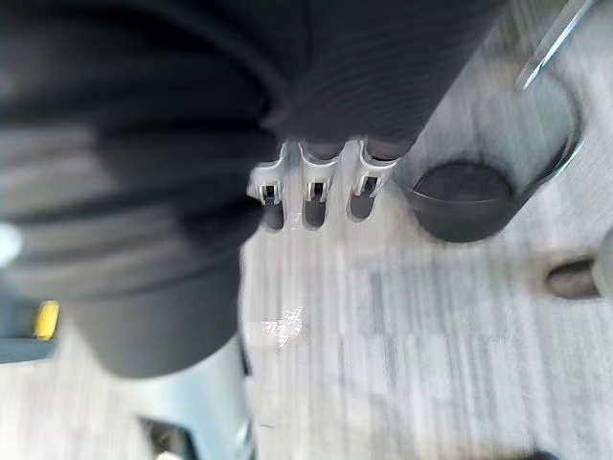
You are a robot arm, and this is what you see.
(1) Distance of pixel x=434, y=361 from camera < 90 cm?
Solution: Yes
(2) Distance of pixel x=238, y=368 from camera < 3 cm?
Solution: No
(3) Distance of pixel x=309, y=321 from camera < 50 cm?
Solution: No
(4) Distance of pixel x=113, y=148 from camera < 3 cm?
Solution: No
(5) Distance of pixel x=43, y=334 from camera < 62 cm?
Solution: No
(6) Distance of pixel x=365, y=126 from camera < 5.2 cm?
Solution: No
